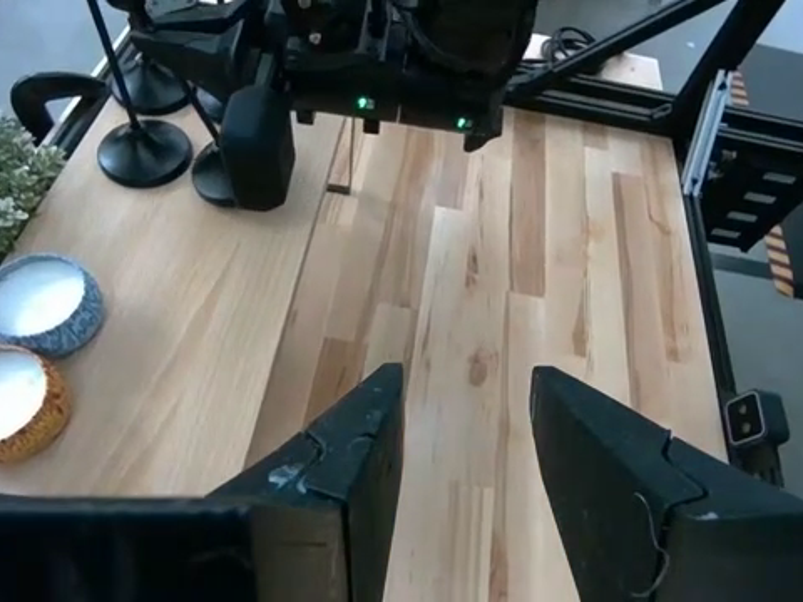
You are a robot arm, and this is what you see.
To line the gripper up with the blue-patterned candle tin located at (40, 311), it needs to move 236 millimeters left.
